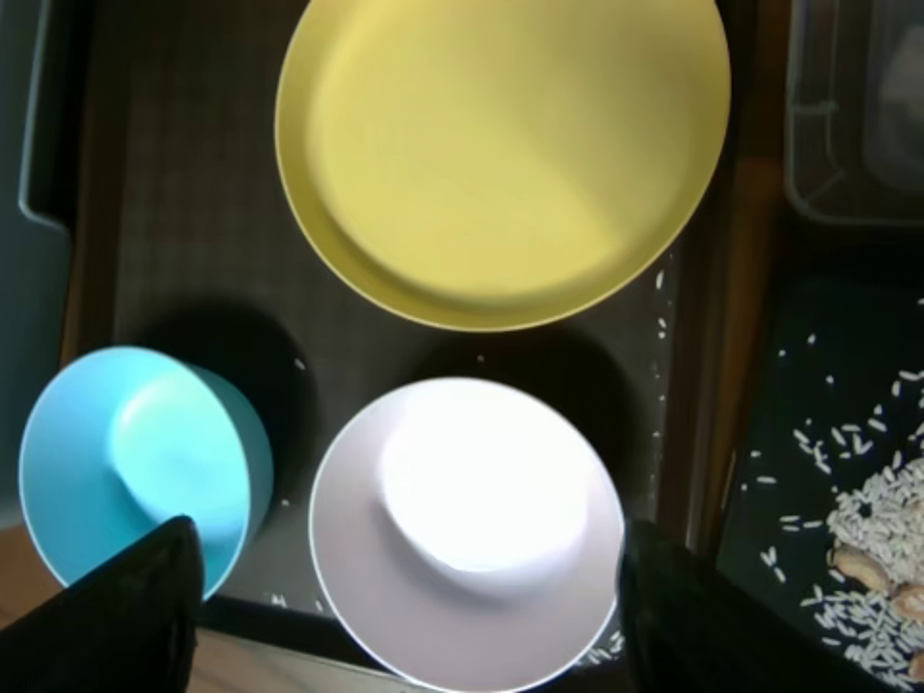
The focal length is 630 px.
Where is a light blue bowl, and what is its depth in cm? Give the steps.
Pixel: (145, 451)
Endpoints: (20, 458), (271, 482)
Apparent size = √((271 − 20)² + (482 − 458)²) = 252 px
Real size ≈ 11.7 cm
Distance from the camera = focal length × real size / apparent size = 630 × 11.7 / 252 = 29.2 cm
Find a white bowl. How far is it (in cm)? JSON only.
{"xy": [410, 578], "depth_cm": 27.1}
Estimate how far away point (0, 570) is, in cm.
35.2
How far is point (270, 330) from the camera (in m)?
0.30
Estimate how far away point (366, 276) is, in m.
0.28
